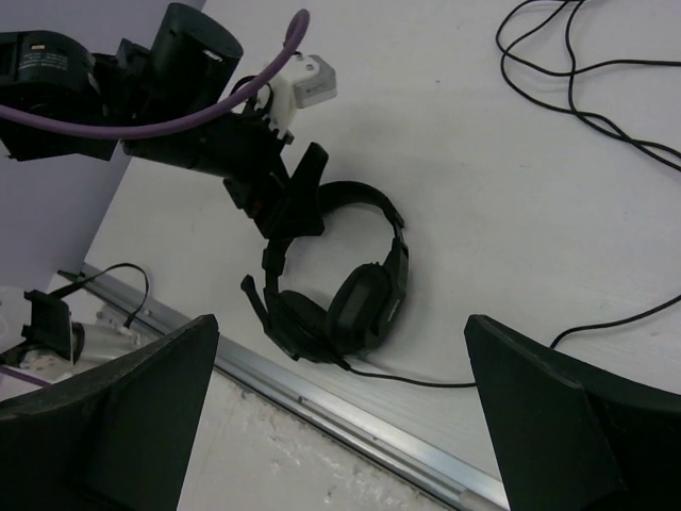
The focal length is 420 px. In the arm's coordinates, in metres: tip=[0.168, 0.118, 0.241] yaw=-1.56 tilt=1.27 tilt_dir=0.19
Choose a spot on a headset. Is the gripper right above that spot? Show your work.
Headset: pixel (355, 325)
Spot straight below the gripper: (490, 381)
Offset right in the image ≈ -0.094 m
Offset up in the image ≈ 0.047 m
Image right, in the arm's axes = (cos(yaw), sin(yaw)) = (cos(-1.56), sin(-1.56)) = (0.011, -1.000)
Image up, in the arm's axes = (-sin(yaw), cos(yaw)) = (1.000, 0.011)
Move = offset right × image right + offset up × image up = -0.094 × (0.011, -1.000) + 0.047 × (1.000, 0.011) = (0.046, 0.095) m
Goal = tip + move = (0.168, 0.118) + (0.046, 0.095) = (0.214, 0.213) m
Distance to move = √(0.046² + 0.095²) = 0.106 m
Lined up (within 0.02 m)? 0.106 ≥ 0.02, so no
